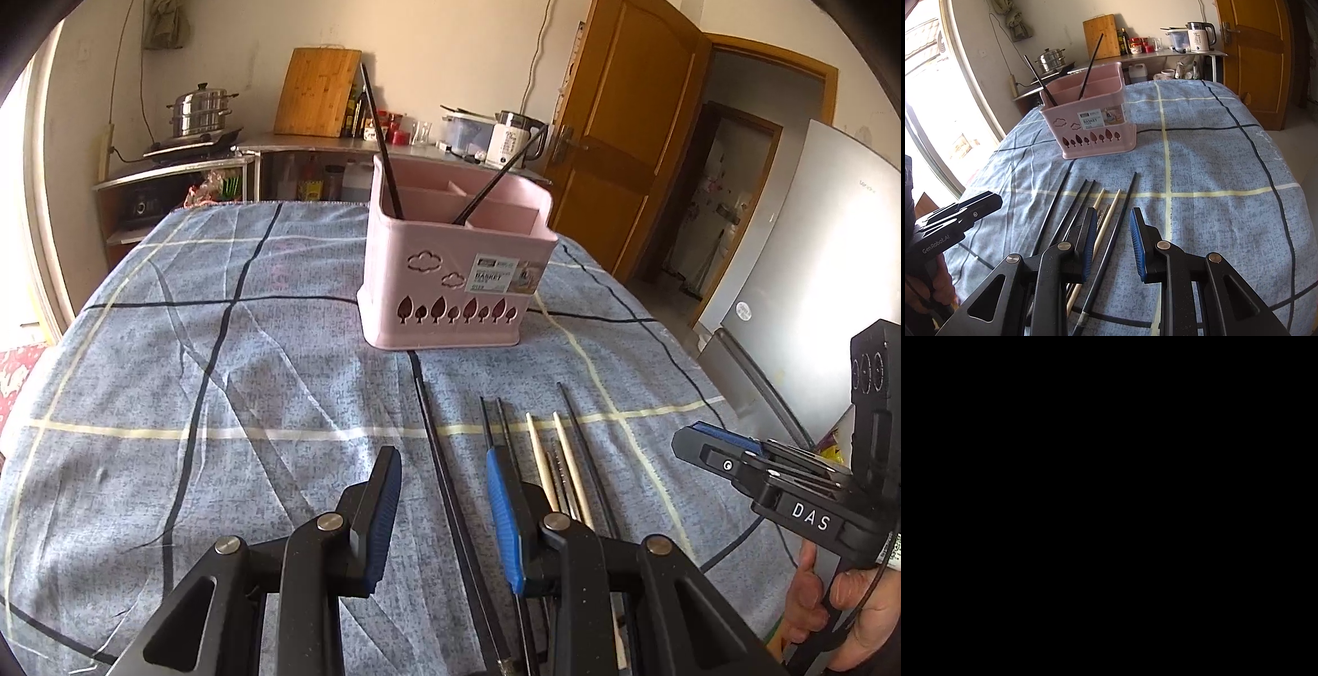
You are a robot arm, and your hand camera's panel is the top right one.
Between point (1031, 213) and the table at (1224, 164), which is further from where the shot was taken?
point (1031, 213)
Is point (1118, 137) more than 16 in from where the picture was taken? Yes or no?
no
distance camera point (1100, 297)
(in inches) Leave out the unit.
5.5
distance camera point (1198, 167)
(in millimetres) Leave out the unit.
225
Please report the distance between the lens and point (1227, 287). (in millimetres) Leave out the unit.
47
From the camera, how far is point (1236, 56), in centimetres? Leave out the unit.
82.8
